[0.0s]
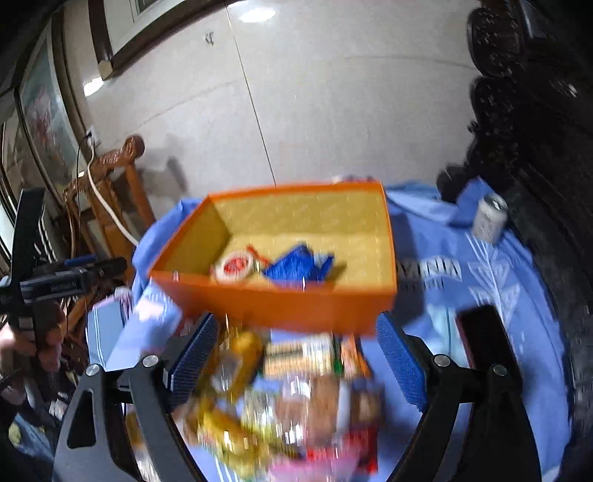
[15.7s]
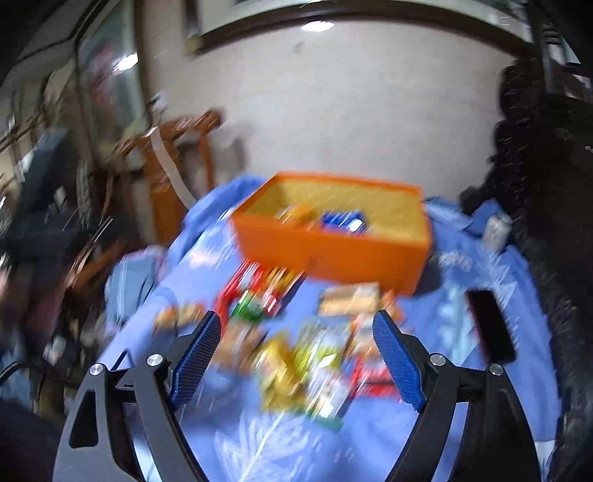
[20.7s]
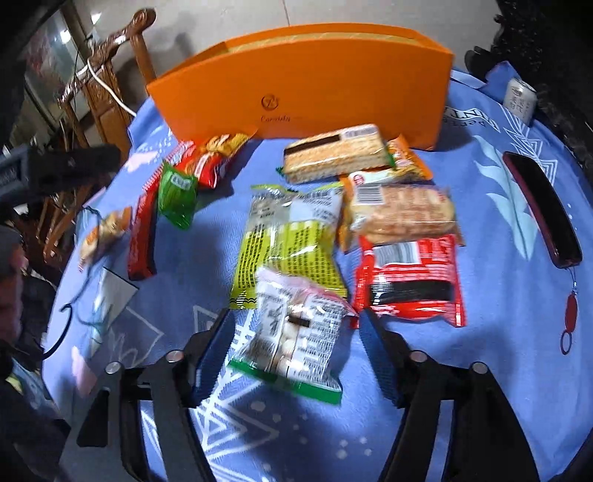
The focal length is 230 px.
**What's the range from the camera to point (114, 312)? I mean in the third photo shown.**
17.1 cm

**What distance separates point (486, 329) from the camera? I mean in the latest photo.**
11.0 cm

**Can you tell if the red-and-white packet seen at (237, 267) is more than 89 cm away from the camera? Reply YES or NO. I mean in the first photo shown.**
NO

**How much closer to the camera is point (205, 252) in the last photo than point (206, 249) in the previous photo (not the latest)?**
32.8 cm

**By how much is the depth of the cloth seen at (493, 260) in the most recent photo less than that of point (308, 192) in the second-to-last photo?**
41.1 cm

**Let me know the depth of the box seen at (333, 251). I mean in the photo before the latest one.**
34.9 cm

